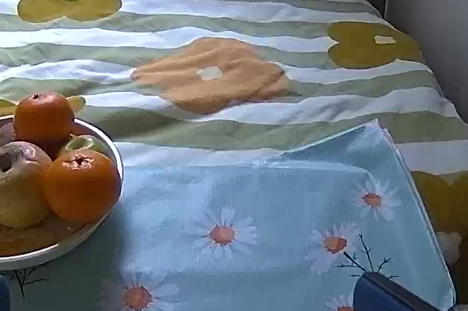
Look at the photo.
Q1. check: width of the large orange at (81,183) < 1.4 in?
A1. no

